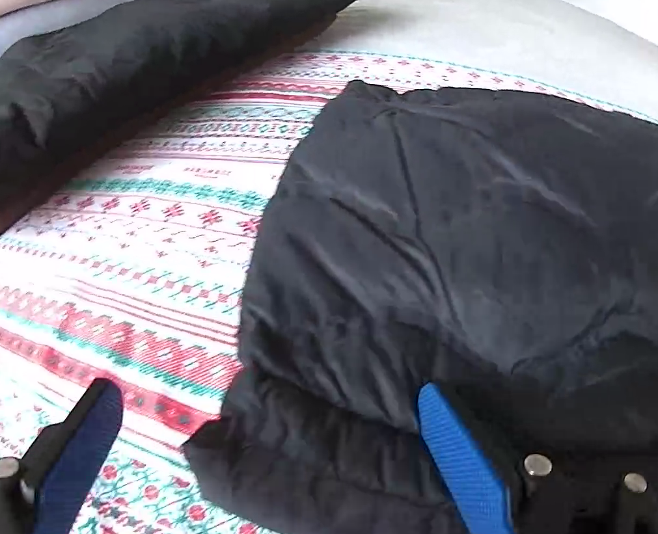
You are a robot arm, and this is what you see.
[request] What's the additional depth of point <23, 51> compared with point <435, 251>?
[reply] About 20.8 centimetres.
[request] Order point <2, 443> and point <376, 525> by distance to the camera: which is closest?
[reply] Point <376, 525>.
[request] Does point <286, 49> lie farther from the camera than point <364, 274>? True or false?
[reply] True.
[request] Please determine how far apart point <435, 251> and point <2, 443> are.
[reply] About 22.2 centimetres.
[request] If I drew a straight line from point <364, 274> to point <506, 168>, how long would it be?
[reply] About 7.7 centimetres.
